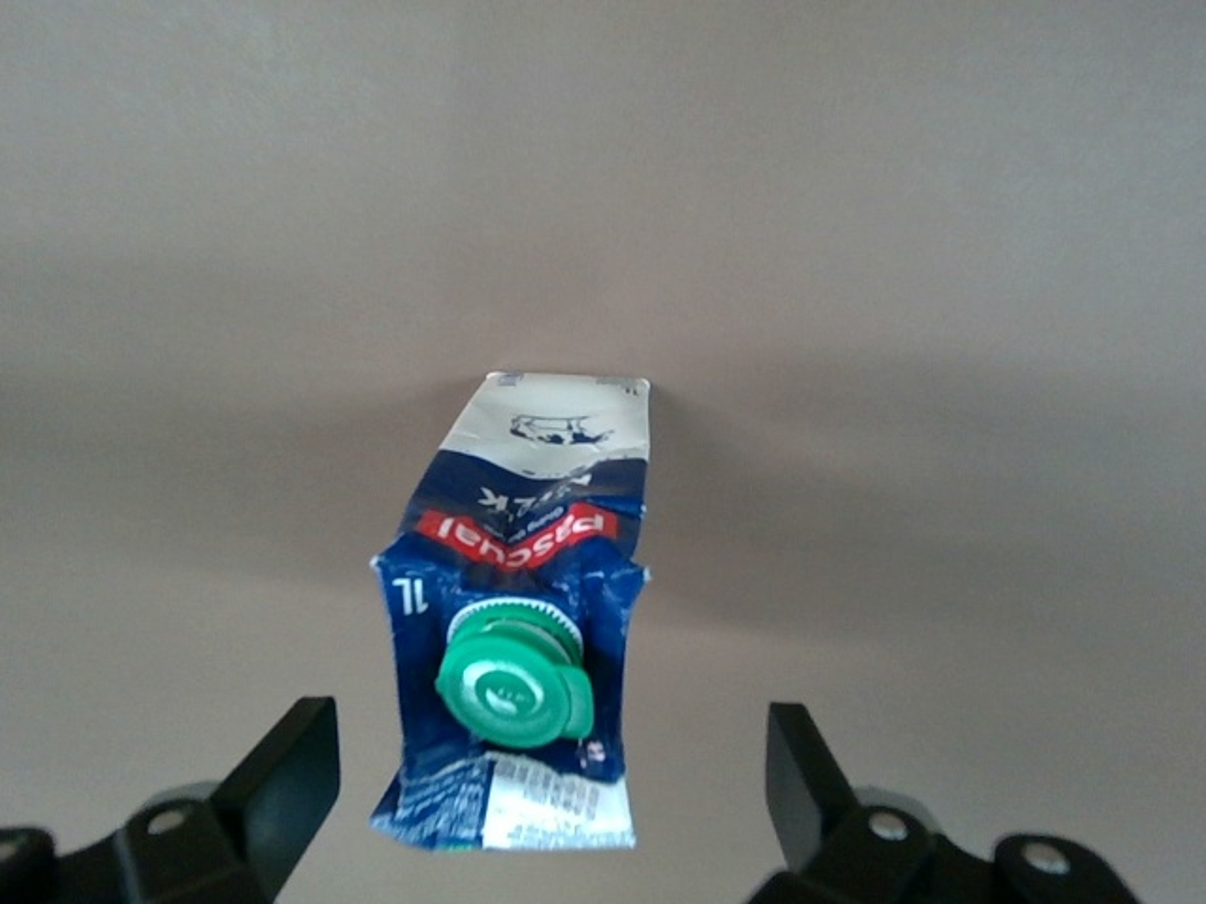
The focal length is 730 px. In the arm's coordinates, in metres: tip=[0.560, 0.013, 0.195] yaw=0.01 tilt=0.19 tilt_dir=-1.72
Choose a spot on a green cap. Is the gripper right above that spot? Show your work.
Green cap: at (511, 688)
Going straight down, the gripper lands at: (560, 720)
Offset right in the picture: about -0.010 m
Offset up in the picture: about 0.012 m
Picture right, in the arm's axes = (cos(yaw), sin(yaw)) = (cos(0.01), sin(0.01)) = (1.000, 0.010)
Picture up, in the arm's axes = (-sin(yaw), cos(yaw)) = (-0.010, 1.000)
Move = offset right * picture right + offset up * picture up = -0.010 * (1.000, 0.010) + 0.012 * (-0.010, 1.000) = (-0.010, 0.012) m
Target = tip + move = (0.560, 0.013) + (-0.010, 0.012) = (0.550, 0.025) m
Distance to move = sqrt((-0.010)^2 + 0.012^2) = 0.016 m
Lined up (within 0.02 m)? 0.016 < 0.02, so yes
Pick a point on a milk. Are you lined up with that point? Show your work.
Milk: at (524, 567)
Going straight down, the gripper lands at: (560, 720)
Offset right in the picture: about -0.009 m
Offset up in the picture: about 0.028 m
Picture right, in the arm's axes = (cos(yaw), sin(yaw)) = (cos(0.01), sin(0.01)) = (1.000, 0.010)
Picture up, in the arm's axes = (-sin(yaw), cos(yaw)) = (-0.010, 1.000)
Move = offset right * picture right + offset up * picture up = -0.009 * (1.000, 0.010) + 0.028 * (-0.010, 1.000) = (-0.009, 0.028) m
Target = tip + move = (0.560, 0.013) + (-0.009, 0.028) = (0.551, 0.041) m
Distance to move = sqrt((-0.009)^2 + 0.028^2) = 0.029 m
Lined up (within 0.02 m)? 0.029 >= 0.02, so no
